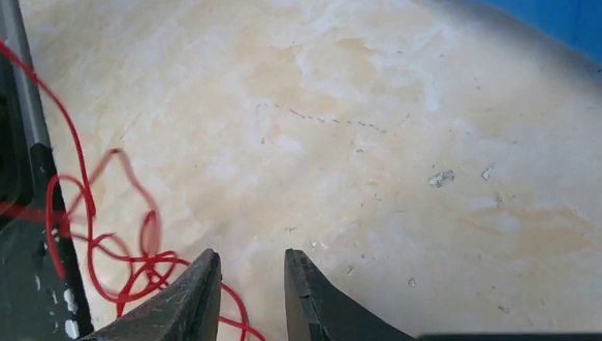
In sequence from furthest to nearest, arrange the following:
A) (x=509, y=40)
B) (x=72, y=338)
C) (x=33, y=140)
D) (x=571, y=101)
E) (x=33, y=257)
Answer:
(x=33, y=140), (x=33, y=257), (x=72, y=338), (x=509, y=40), (x=571, y=101)

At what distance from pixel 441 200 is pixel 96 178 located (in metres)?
0.191

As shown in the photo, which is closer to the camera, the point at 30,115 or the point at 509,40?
the point at 509,40

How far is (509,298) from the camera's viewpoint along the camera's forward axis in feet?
0.459

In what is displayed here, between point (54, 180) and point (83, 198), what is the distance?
38 mm

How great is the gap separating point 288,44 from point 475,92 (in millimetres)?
98

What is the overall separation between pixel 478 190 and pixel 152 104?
18.5 cm

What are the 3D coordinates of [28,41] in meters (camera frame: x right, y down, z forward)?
(-0.235, -0.111, 0.371)

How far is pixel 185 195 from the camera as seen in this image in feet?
0.708

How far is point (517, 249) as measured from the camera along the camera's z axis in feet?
0.478

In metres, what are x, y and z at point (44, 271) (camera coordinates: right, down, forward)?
(-0.142, 0.055, 0.233)

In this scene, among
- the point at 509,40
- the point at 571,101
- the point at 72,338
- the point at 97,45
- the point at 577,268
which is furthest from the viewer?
the point at 97,45

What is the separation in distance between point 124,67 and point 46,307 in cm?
15.6

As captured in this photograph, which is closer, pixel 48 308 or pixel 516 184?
pixel 516 184

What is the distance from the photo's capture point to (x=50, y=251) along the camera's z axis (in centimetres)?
23.8

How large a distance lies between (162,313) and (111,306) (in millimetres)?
139

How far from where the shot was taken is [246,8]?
0.851 feet

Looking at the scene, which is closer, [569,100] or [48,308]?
[569,100]

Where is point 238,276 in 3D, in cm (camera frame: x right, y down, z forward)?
(-2.7, 4.4, 18.3)

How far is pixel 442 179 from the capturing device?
166mm

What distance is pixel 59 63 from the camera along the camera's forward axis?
33.0 centimetres

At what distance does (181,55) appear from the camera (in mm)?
268

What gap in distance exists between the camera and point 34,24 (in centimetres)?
38.1
